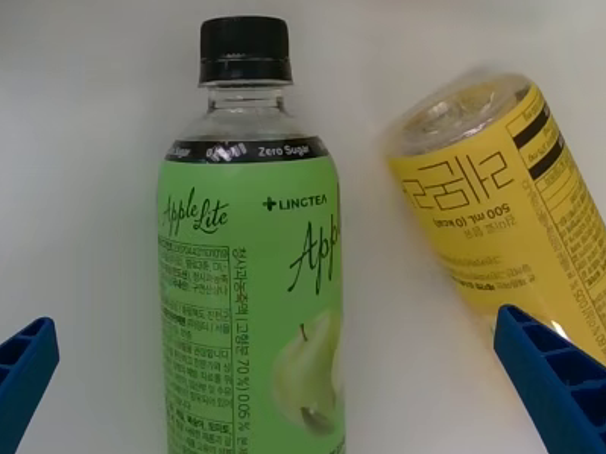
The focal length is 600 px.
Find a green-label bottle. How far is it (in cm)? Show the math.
Pixel: (257, 353)
Endpoints: (162, 330), (340, 327)
Apparent size = sqrt((340 - 162)**2 + (330 - 327)**2) = 178 px
Actual size ~ 5.9 cm
Depth = focal length * actual size / apparent size = 600 * 5.9 / 178 = 19.9 cm
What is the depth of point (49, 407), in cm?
22.5
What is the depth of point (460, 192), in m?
0.212
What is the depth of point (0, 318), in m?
0.217
